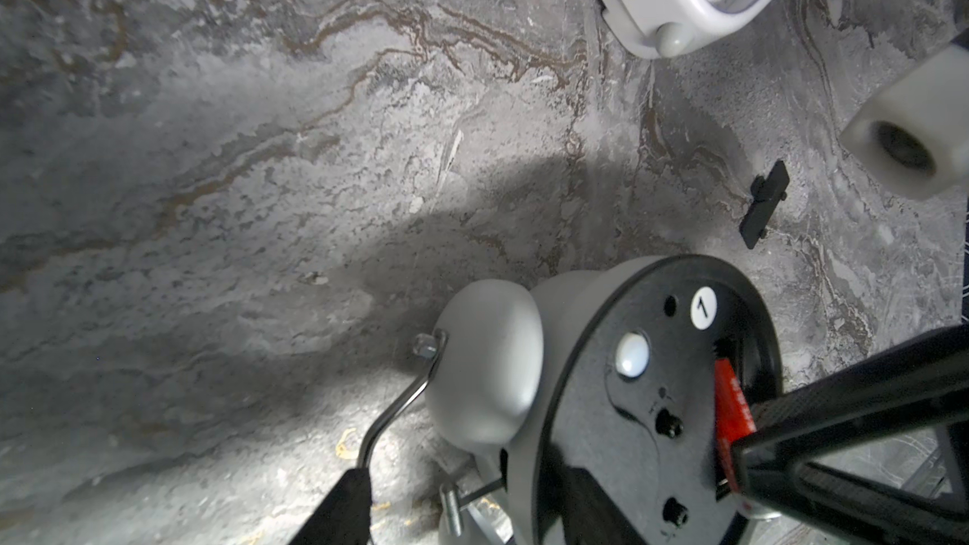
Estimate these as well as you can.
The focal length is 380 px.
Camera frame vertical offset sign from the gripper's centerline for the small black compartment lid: Up
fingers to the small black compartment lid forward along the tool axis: 6 in
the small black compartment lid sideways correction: Right by 7 in
